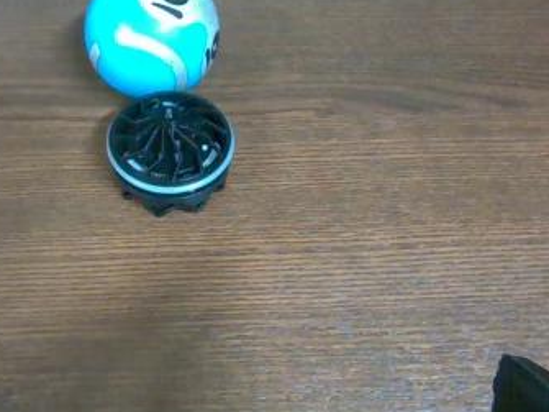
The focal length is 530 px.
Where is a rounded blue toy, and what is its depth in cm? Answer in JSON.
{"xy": [153, 23], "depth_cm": 21.5}
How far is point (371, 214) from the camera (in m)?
0.229
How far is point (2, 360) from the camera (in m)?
0.193
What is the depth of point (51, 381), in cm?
19.0
